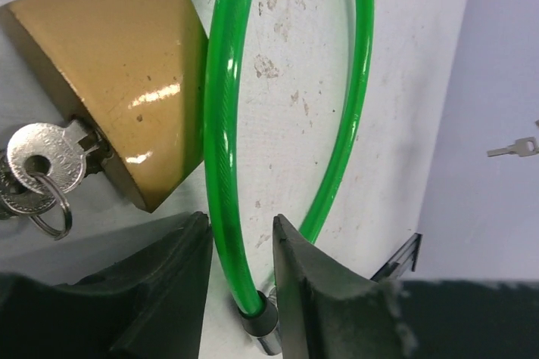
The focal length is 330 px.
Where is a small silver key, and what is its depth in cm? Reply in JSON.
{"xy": [45, 150], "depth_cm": 8.4}
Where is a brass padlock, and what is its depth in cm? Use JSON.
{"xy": [111, 49], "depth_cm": 8.6}
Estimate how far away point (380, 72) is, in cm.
31.1
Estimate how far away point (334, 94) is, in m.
0.241
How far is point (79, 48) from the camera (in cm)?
8.0
